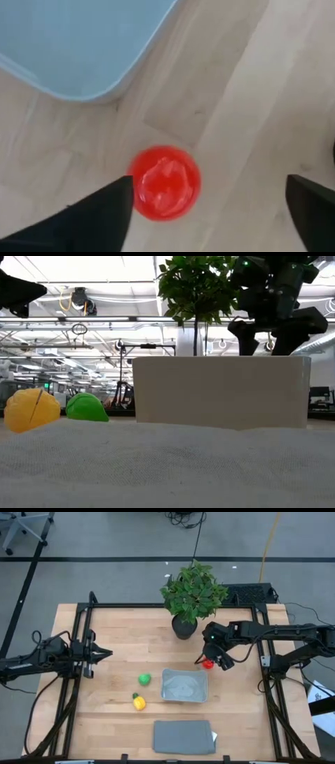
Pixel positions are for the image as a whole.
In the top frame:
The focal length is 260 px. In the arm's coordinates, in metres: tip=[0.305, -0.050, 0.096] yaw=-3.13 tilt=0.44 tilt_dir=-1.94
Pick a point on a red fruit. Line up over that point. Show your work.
Red fruit: at (164, 182)
Going straight down, the gripper lands at: (183, 173)
Gap right in the image ≈ -0.013 m
Gap up in the image ≈ -0.006 m
Image right, in the arm's axes = (cos(yaw), sin(yaw)) = (cos(-3.13), sin(-3.13)) = (-1.000, -0.012)
Image up, in the arm's axes = (-sin(yaw), cos(yaw)) = (0.012, -1.000)
Move = gap right * image right + gap up * image up = -0.013 * (-1.000, -0.012) + (-0.006) * (0.012, -1.000) = (0.013, 0.006) m
New position = tip + move = (0.305, -0.050) + (0.013, 0.006) = (0.318, -0.044) m
Length of the move = sqrt(0.013^2 + 0.006^2) = 0.014 m
Lined up before the move (within 0.02 m)? 0.014 < 0.02, so yes
